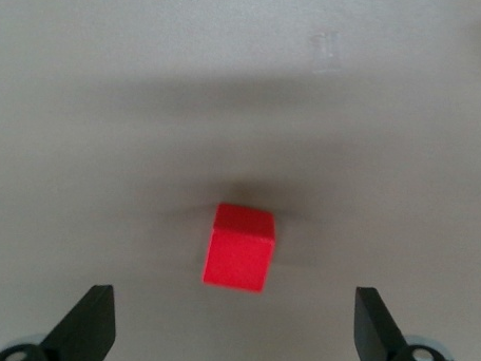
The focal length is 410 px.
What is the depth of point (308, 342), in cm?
39.3
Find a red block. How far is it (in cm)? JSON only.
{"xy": [243, 232], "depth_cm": 31.2}
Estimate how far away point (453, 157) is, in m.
0.347
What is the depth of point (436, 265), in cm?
37.4
